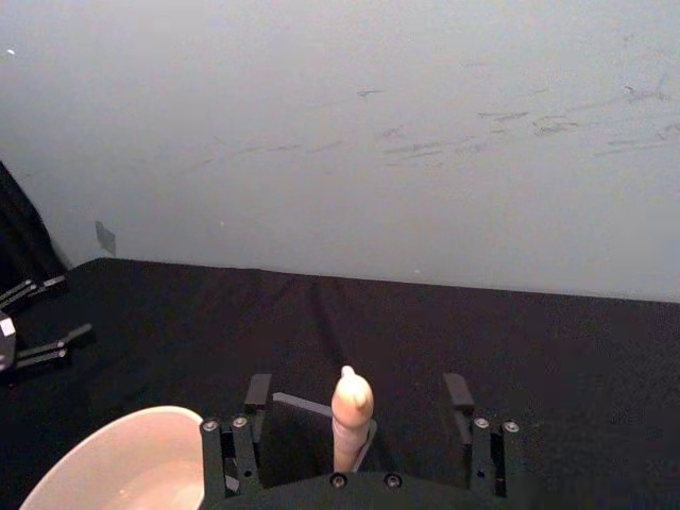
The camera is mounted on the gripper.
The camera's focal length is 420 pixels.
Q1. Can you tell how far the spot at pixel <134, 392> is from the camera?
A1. about 450 millimeters

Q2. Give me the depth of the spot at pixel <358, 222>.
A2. about 492 millimeters

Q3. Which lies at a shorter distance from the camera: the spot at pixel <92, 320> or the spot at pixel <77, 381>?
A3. the spot at pixel <77, 381>

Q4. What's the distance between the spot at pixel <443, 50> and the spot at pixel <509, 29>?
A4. about 53 millimeters

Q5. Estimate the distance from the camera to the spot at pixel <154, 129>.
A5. about 565 millimeters

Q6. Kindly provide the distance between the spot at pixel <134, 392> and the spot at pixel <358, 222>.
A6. about 311 millimeters

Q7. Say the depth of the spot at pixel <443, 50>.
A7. about 350 millimeters

